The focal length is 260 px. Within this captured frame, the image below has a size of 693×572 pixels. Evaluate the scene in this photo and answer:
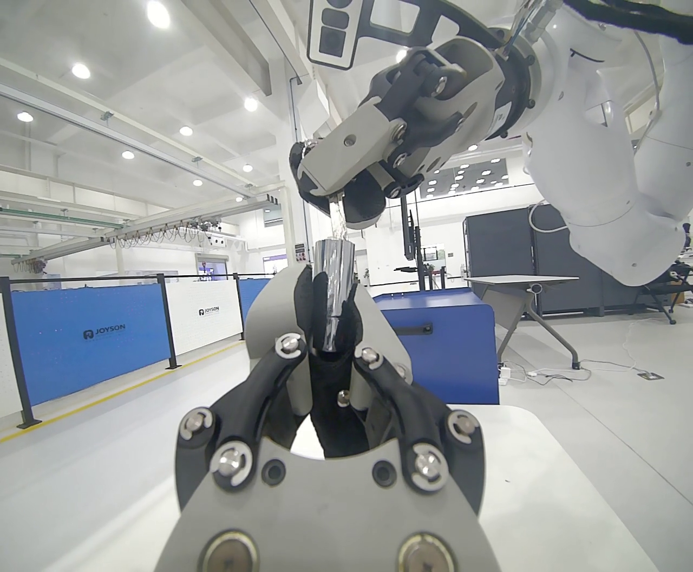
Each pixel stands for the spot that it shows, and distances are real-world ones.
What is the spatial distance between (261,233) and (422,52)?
673.3cm

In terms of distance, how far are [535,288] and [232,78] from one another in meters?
4.683

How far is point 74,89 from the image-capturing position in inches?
119.18

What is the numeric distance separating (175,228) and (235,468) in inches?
264.57

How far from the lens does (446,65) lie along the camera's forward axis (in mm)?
115

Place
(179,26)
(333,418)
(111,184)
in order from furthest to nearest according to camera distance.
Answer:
1. (111,184)
2. (179,26)
3. (333,418)

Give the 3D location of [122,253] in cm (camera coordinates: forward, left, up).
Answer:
(496.3, 413.3, 73.6)

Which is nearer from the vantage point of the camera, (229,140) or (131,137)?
(131,137)

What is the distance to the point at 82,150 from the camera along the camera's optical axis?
4.034 meters

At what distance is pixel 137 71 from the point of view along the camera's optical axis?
124.52 inches

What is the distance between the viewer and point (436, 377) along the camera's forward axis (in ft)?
2.042

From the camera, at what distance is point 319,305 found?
0.377ft

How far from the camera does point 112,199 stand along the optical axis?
206.45 inches

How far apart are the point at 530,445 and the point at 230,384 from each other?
101.72 inches

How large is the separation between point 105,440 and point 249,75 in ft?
14.649

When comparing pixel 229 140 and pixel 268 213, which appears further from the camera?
pixel 268 213

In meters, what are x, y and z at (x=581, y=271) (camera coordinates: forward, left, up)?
(3.448, -3.510, 0.279)

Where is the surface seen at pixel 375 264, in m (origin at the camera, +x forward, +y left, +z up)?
(5.667, -0.962, 0.584)

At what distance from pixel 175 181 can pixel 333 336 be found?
21.931 feet

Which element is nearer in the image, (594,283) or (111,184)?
(594,283)

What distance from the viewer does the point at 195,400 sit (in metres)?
2.210

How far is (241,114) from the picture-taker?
4.344m

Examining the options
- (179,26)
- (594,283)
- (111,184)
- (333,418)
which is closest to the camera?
(333,418)
